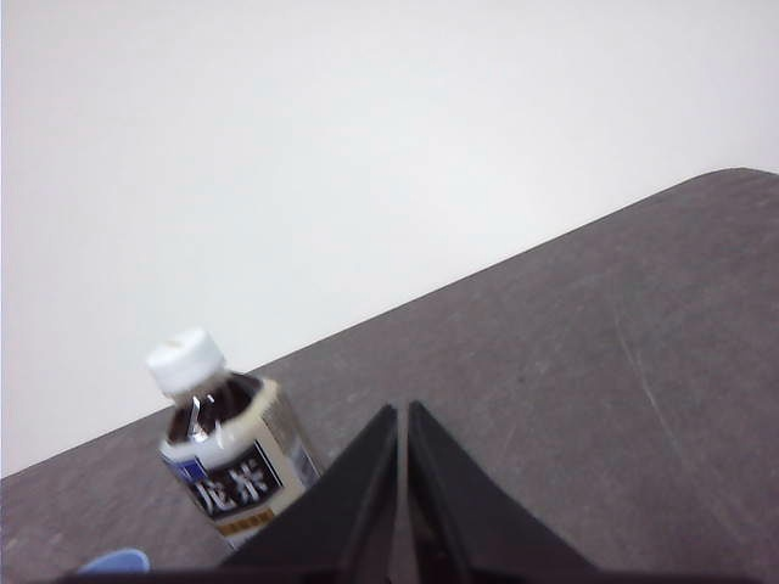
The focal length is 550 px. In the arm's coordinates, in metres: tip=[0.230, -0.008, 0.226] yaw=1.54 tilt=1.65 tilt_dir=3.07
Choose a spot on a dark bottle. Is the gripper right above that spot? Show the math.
Dark bottle: pixel (225, 456)
Where the gripper would land: below the image
Gap right in the image ≈ -0.095 m
Gap up in the image ≈ 0.091 m
Image right, in the arm's axes = (cos(yaw), sin(yaw)) = (cos(1.54), sin(1.54)) = (0.031, 1.000)
Image up, in the arm's axes = (-sin(yaw), cos(yaw)) = (-1.000, 0.031)
Move = gap right × image right + gap up × image up = -0.095 × (0.031, 1.000) + 0.091 × (-1.000, 0.031) = (-0.094, -0.092) m
Goal = tip + move = (0.230, -0.008) + (-0.094, -0.092) = (0.136, -0.100) m
Length of the move = √((-0.094)² + (-0.092)²) = 0.132 m
Lined up (within 0.02 m)? 0.132 ≥ 0.02, so no
